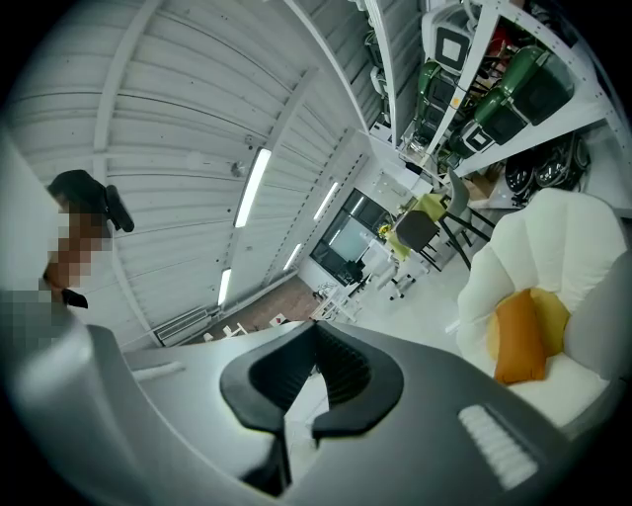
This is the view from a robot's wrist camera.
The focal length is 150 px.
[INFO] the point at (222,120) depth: 123.4 cm.
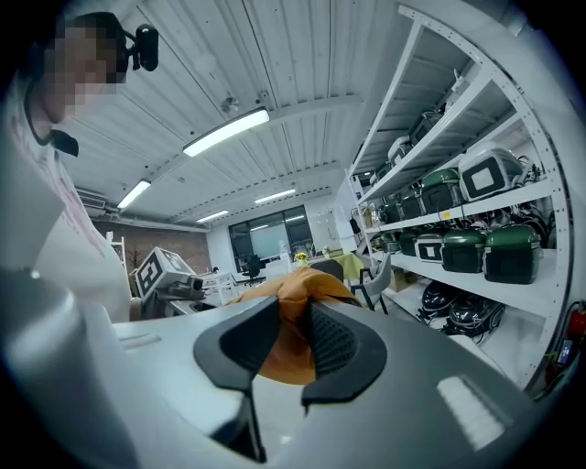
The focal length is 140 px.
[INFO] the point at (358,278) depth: 183.2 cm.
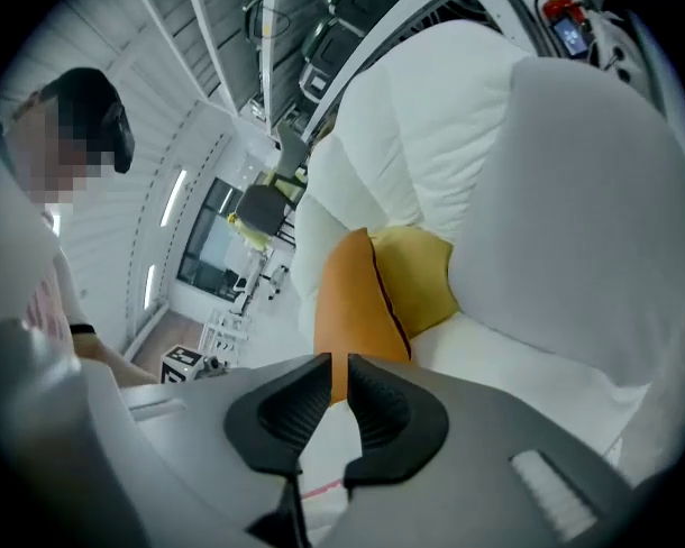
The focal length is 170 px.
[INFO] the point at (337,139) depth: 40.6 cm.
